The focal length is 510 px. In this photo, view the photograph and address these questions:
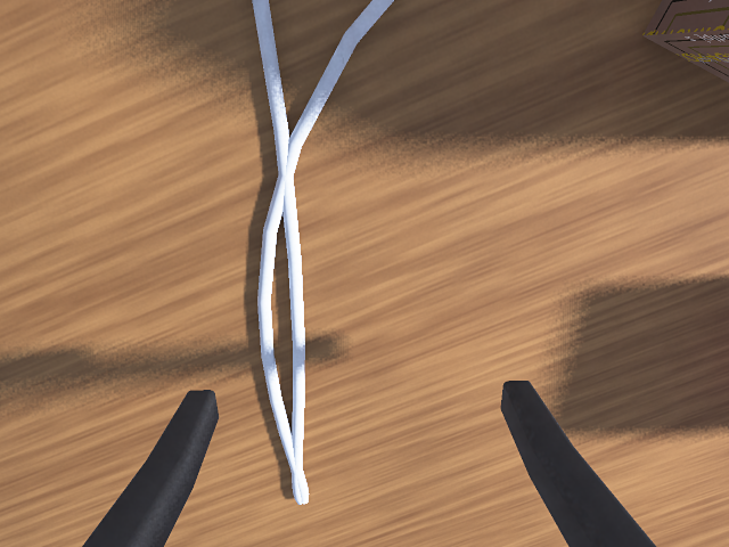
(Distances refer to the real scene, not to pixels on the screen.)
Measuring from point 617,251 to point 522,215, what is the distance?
1.28 inches

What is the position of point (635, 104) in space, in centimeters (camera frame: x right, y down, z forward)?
(7.1, -4.4, 13.3)

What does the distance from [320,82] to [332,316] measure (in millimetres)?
65

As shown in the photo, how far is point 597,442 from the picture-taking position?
178mm

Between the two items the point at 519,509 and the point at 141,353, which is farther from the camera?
the point at 519,509

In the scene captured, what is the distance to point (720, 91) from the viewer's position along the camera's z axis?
0.437ft

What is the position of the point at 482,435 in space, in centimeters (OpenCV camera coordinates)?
(4.0, 5.5, 17.2)

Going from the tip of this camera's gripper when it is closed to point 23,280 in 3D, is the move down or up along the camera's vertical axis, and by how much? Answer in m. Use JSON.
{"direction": "up", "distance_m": 0.030}

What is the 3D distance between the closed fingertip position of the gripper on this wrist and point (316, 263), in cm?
4.0

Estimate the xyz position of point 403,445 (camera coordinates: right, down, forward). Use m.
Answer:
(0.013, 0.058, 0.171)

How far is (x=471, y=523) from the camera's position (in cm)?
18.8

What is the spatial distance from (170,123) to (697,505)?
22.7cm

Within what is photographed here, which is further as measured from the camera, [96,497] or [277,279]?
[96,497]

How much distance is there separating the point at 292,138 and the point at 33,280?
8.2 centimetres

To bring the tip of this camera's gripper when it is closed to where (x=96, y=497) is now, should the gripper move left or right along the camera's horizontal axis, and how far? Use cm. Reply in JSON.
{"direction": "left", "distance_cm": 8.9}

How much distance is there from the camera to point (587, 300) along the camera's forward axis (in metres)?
0.155

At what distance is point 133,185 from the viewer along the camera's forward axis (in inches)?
5.15

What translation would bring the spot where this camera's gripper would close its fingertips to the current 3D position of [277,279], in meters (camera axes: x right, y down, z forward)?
(-0.024, -0.030, 0.017)

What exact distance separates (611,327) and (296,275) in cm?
10.0

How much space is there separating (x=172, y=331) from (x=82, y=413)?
4.2 centimetres

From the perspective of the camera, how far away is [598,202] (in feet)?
0.468

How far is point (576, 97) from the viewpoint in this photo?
131 mm

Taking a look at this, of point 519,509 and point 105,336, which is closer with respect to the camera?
point 105,336

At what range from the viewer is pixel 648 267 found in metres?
0.152

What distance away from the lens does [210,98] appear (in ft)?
0.407
